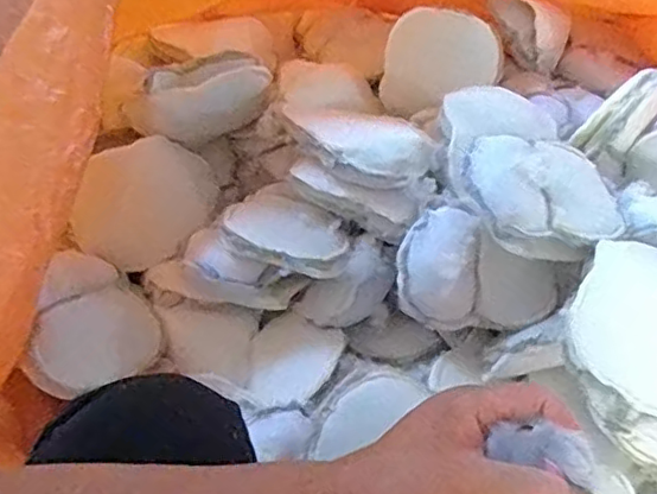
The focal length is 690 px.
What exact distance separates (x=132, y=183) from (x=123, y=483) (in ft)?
1.82

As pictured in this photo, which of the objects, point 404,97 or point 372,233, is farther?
point 404,97

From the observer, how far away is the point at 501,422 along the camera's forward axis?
0.33 m

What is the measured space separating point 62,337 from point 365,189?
0.37 m

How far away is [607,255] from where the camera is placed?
2.118 ft

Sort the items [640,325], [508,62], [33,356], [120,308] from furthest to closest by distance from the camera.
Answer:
[508,62]
[120,308]
[33,356]
[640,325]

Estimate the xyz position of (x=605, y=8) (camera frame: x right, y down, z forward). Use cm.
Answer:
(38.7, -33.3, 94.1)

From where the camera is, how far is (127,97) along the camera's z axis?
81.6 cm

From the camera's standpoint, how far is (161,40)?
0.93 meters

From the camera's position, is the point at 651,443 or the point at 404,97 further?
the point at 404,97

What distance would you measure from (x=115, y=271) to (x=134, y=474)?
0.47 meters

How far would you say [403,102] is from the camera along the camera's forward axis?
90.9 cm

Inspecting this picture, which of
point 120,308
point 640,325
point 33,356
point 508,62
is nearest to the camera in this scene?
point 640,325

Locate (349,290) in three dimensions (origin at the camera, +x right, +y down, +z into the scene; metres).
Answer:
(0.022, 0.046, 0.728)

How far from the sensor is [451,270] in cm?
67.8

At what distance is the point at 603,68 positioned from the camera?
3.172 feet

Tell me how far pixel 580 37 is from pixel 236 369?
0.69 m

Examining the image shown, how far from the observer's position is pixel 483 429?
331mm

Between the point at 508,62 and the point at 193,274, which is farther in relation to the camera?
the point at 508,62

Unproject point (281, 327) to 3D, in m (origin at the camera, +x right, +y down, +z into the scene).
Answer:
(-0.054, 0.093, 0.803)

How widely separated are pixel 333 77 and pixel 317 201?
0.22 m

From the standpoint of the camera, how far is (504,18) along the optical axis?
96.0cm

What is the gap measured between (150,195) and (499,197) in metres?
0.46
